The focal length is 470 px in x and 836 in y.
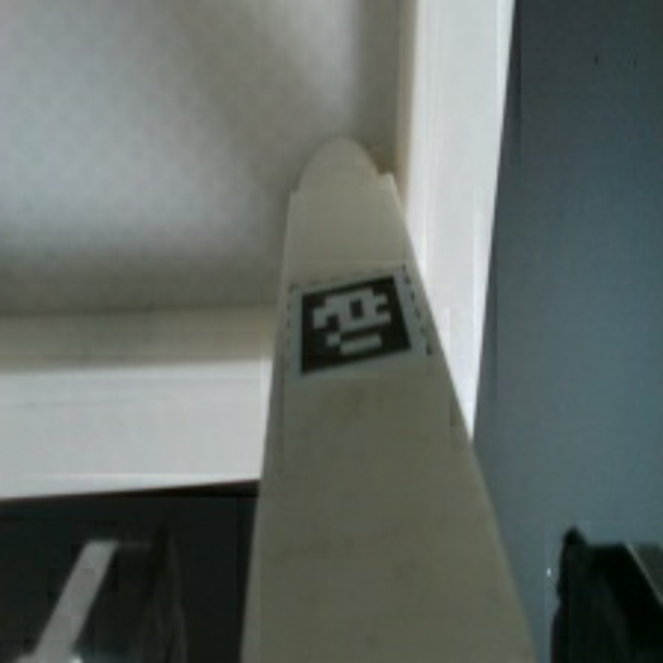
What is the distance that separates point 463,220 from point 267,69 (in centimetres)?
7.1

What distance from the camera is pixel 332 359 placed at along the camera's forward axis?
90 millimetres

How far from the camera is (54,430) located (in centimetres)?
15.7

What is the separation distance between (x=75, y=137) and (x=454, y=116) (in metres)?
0.125

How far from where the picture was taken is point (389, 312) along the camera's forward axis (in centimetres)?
9.8

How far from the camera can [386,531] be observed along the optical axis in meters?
0.066

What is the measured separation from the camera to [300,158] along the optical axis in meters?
0.166

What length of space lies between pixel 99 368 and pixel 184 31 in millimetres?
69

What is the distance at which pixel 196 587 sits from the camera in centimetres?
21.3

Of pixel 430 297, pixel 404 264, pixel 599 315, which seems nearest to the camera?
pixel 404 264

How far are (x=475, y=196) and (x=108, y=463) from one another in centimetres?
13.2

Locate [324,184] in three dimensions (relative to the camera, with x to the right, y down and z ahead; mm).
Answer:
(-4, -25, 144)

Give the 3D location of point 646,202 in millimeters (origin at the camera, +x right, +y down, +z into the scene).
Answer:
(121, -27, 182)

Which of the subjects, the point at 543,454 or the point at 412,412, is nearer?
the point at 412,412

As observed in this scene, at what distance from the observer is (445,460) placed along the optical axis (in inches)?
2.86

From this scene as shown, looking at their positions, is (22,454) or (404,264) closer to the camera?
(404,264)

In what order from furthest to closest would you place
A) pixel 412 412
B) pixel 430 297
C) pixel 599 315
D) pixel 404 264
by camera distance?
pixel 599 315, pixel 430 297, pixel 404 264, pixel 412 412

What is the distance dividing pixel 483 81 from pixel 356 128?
4.5 centimetres

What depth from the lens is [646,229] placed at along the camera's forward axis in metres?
0.185

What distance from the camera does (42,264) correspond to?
0.169m

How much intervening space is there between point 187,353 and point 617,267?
0.167 m

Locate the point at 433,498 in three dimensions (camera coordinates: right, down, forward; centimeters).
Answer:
(1.4, 1.4, 6.9)
